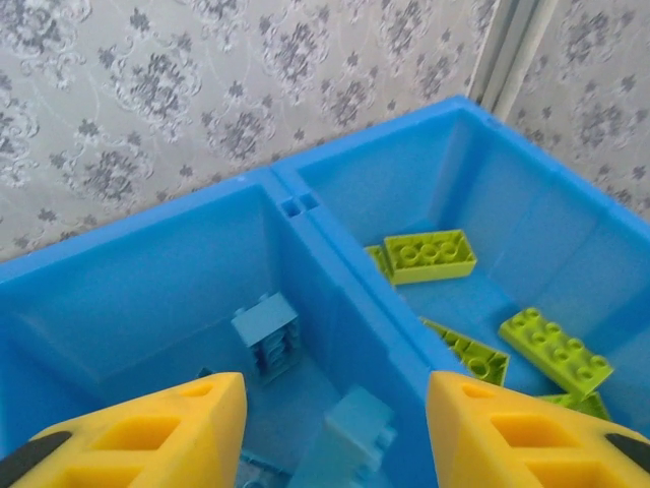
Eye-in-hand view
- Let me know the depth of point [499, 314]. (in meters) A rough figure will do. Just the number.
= 0.29
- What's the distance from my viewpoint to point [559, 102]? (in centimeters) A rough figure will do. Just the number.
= 44
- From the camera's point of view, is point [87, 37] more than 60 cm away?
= no
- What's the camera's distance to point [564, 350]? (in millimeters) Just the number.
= 258
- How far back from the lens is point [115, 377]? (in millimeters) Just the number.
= 252
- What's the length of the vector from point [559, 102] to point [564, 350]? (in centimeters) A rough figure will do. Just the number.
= 31
